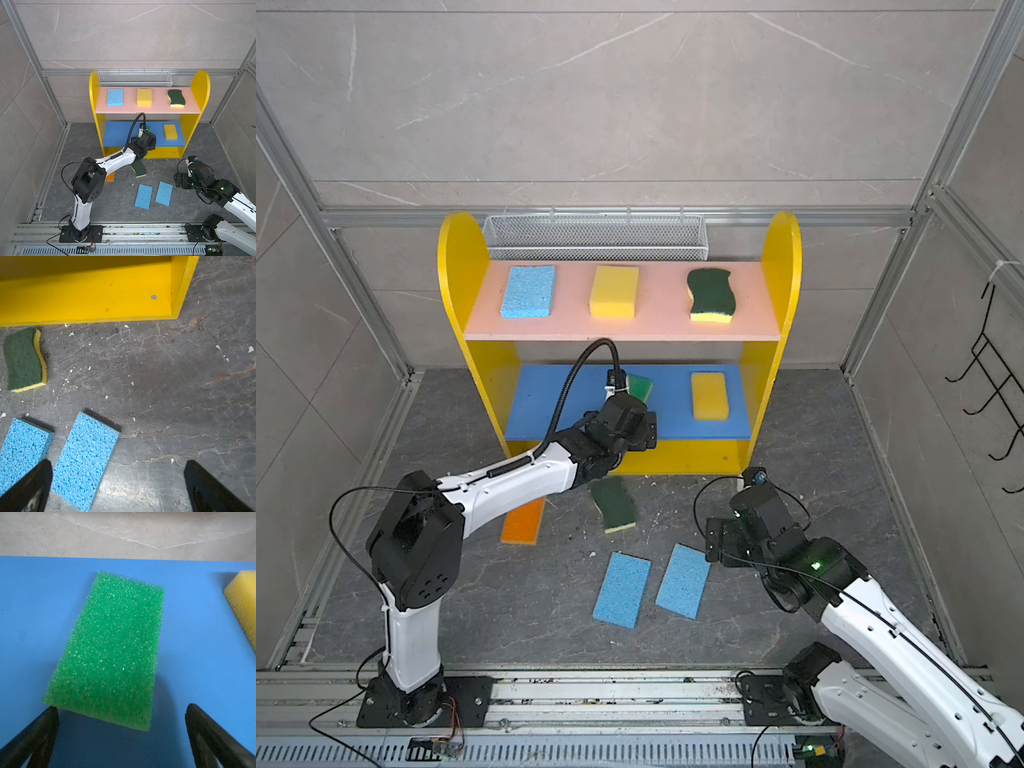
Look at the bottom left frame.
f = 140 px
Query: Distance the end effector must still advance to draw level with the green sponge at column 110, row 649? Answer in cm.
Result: 2.9 cm.
